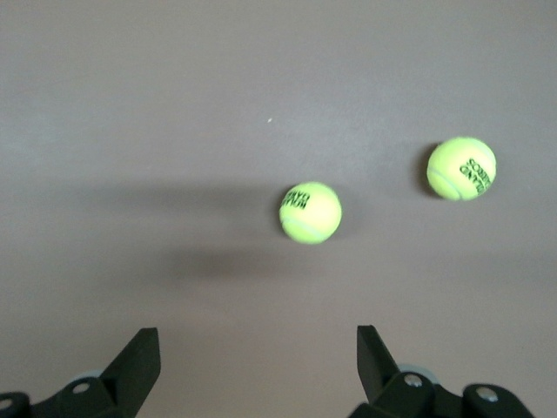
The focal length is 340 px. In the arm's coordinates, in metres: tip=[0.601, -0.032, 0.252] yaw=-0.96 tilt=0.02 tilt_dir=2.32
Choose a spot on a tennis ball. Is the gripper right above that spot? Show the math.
Tennis ball: at (312, 212)
Where the gripper would land: (273, 235)
Gap right in the image ≈ 0.042 m
Gap up in the image ≈ 0.034 m
Image right, in the arm's axes = (cos(yaw), sin(yaw)) = (cos(-0.96), sin(-0.96)) = (0.574, -0.819)
Image up, in the arm's axes = (-sin(yaw), cos(yaw)) = (0.819, 0.574)
Move = gap right × image right + gap up × image up = 0.042 × (0.574, -0.819) + 0.034 × (0.819, 0.574) = (0.052, -0.015) m
New position = tip + move = (0.601, -0.032) + (0.052, -0.015) = (0.653, -0.047) m
Length of the move = √(0.052² + (-0.015)²) = 0.054 m
Lined up (within 0.02 m)? 0.054 ≥ 0.02, so no
